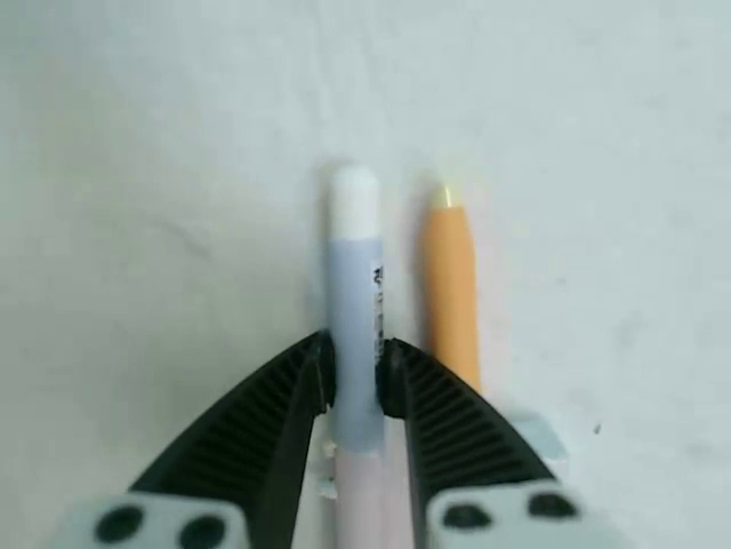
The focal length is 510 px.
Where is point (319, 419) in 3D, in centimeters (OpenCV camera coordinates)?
(-1.5, 3.8, 13.5)

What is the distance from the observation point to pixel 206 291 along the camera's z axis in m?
0.137

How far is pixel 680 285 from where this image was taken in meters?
0.132

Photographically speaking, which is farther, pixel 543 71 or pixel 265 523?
pixel 543 71

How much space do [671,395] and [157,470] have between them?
12.5cm

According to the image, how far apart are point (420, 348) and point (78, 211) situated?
0.316 ft

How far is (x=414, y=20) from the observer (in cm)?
12.0

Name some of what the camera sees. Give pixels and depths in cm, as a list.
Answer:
- orange pencil (452, 297): 12.8 cm

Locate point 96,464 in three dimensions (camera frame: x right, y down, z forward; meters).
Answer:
(-0.082, 0.056, 0.152)

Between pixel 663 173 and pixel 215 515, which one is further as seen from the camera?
pixel 663 173

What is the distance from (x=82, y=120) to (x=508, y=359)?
0.124m

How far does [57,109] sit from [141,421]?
0.086 meters

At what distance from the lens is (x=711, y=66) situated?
0.120 m

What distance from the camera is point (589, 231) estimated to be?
0.129 metres

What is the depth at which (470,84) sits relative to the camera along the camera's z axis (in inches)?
4.82

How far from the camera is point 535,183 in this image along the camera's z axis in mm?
127

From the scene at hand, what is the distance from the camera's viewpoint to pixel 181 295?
0.453 feet

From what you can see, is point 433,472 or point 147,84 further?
point 147,84
